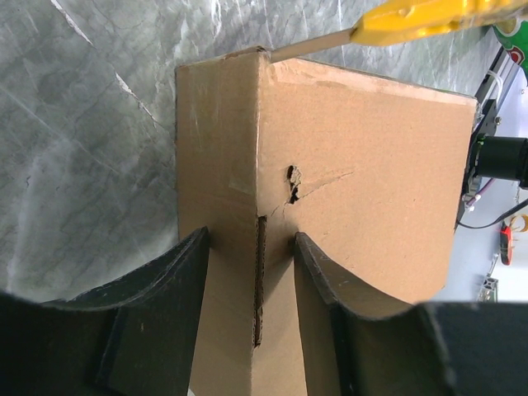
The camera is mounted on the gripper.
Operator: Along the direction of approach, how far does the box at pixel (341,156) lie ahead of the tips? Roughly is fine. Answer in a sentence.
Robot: In the pointing direction, the distance still to close between the jaws and the box at pixel (341,156) is 4 centimeters.
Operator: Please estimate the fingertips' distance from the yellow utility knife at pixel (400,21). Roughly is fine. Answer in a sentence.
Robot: The gap between the jaw tips and the yellow utility knife at pixel (400,21) is about 10 centimeters.
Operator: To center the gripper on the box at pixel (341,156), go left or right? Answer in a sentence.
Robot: In the photo, the box at pixel (341,156) is found to the right of the gripper.
